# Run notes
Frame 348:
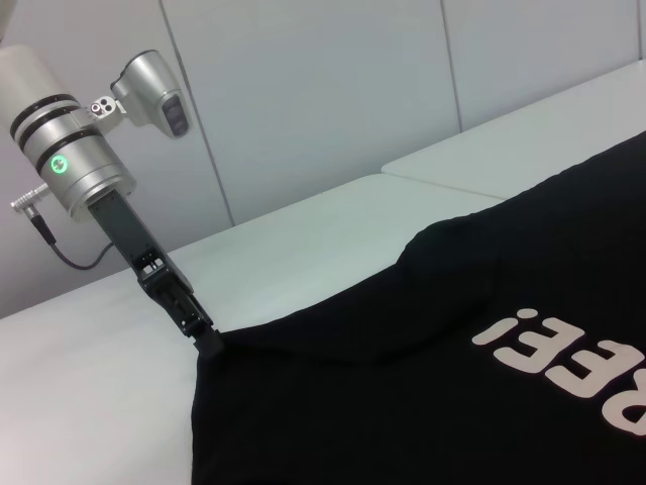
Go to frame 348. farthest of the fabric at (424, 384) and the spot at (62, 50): The spot at (62, 50).
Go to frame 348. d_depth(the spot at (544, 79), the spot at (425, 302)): 544 mm.
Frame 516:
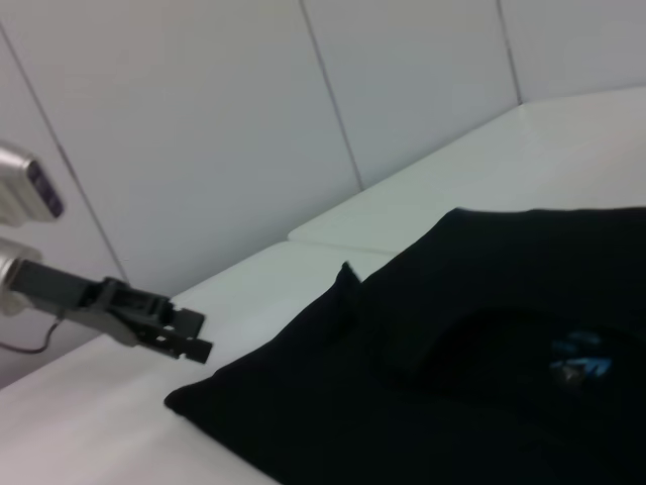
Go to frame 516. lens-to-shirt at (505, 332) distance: 451 mm.
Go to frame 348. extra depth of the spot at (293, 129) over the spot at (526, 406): 518 mm.
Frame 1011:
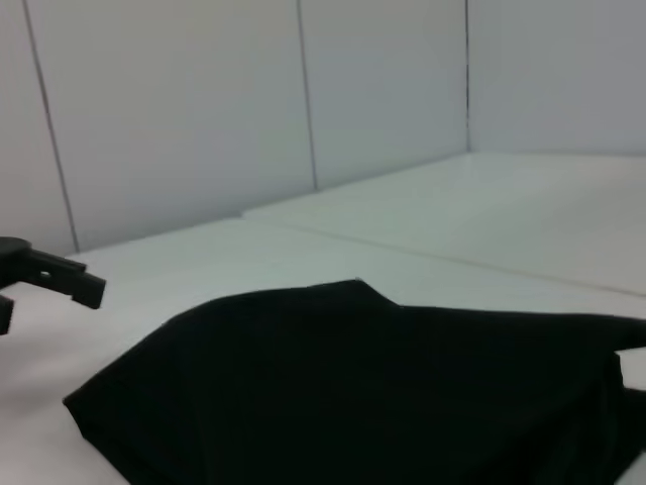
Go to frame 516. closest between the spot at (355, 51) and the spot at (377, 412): The spot at (377, 412).
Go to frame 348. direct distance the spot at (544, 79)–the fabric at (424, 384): 795 mm.
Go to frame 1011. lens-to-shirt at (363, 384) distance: 363 mm.
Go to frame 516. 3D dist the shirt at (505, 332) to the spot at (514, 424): 105 mm.
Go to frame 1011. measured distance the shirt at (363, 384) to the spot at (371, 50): 818 mm.
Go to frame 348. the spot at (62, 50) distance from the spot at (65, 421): 464 mm.
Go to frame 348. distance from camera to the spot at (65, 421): 467 mm.
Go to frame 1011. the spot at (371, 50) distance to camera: 1063 mm.
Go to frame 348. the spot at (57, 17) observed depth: 719 mm.
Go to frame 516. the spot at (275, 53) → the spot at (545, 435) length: 693 mm.
